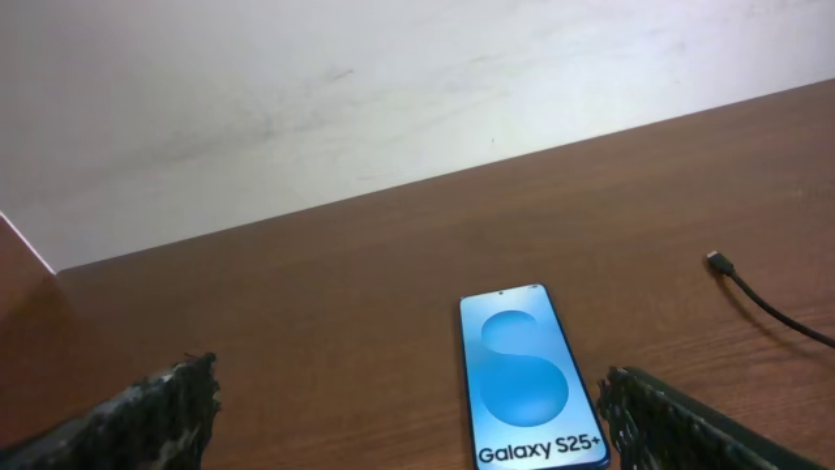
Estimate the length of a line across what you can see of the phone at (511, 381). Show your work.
True size ≈ 7.3 cm
Edges: (467, 386), (579, 375)
Apparent size = √((579 - 467)² + (386 - 375)²) = 113 px
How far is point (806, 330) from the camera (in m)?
0.270
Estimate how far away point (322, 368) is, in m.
0.346
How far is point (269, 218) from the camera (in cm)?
64.0
